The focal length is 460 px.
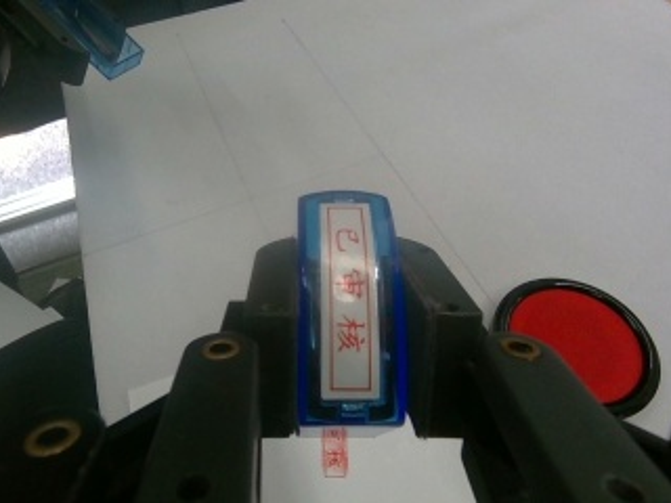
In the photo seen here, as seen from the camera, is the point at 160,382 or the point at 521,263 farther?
the point at 521,263

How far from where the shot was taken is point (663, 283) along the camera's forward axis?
0.24m

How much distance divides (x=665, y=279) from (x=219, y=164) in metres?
0.26

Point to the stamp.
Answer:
(347,304)

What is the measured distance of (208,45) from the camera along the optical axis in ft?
1.27

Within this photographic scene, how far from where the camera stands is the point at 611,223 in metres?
0.27

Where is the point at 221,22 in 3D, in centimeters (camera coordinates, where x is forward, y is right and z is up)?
(40.7, -10.5, 21.0)

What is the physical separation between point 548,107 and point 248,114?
0.694 feet

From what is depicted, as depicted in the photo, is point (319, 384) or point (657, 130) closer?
point (319, 384)

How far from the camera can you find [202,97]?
0.34 m

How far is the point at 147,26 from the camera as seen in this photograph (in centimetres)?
40.9

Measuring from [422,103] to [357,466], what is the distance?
0.815ft

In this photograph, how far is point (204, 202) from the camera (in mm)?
283

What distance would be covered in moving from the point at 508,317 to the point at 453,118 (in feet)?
0.53

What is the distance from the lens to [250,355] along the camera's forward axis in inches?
2.68

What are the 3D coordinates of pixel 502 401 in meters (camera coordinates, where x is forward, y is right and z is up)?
(0.064, 0.022, -0.020)

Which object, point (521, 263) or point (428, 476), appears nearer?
point (428, 476)

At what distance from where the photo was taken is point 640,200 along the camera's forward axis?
278mm
